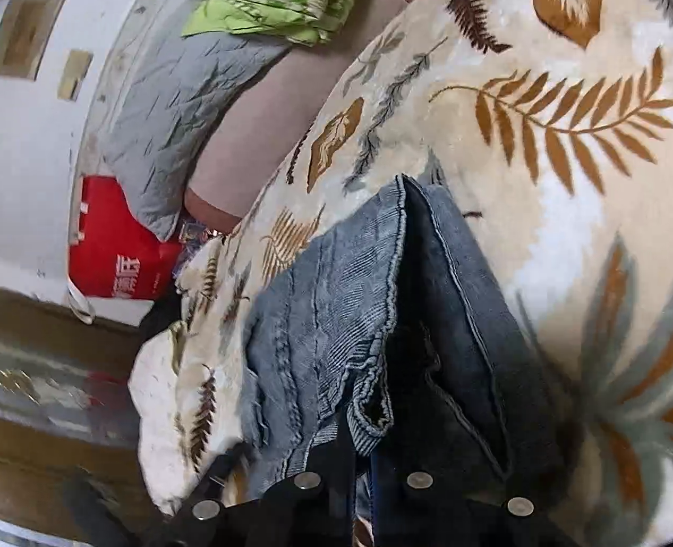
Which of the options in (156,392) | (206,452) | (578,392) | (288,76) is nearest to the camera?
(578,392)

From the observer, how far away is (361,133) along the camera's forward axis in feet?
1.25

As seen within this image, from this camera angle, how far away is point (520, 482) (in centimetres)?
10.6

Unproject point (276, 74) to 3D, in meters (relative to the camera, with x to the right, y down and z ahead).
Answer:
(-0.123, -0.401, 0.558)

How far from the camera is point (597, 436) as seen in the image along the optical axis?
0.09m

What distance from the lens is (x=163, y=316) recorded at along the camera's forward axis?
2.784 ft

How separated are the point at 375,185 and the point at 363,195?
1.5 cm

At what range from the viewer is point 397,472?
0.246ft

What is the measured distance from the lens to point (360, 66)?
490mm

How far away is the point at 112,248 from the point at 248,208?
0.39 metres

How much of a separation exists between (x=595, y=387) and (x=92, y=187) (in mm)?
1096

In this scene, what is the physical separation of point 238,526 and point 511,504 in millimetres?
68

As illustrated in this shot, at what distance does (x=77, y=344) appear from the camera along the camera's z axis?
110.4cm

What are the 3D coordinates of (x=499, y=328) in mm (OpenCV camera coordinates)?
(79, 24, 142)

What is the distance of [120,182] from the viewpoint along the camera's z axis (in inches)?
29.53

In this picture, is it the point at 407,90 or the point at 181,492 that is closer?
the point at 407,90

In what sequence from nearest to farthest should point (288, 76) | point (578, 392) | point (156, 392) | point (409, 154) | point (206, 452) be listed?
point (578, 392)
point (409, 154)
point (206, 452)
point (288, 76)
point (156, 392)

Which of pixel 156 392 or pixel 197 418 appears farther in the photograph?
pixel 156 392

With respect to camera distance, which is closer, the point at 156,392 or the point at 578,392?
the point at 578,392

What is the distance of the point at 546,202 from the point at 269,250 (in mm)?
405

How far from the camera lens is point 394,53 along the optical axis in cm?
39.4

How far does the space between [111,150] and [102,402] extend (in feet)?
3.29

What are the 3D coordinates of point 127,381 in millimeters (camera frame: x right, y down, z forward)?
(-936, 430, 1172)
